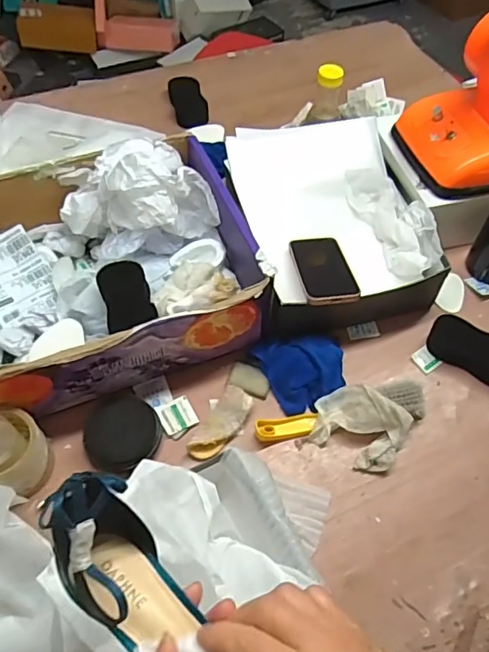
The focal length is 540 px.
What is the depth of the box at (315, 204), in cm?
83.3
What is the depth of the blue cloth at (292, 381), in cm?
74.1
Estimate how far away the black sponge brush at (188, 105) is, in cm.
107.8
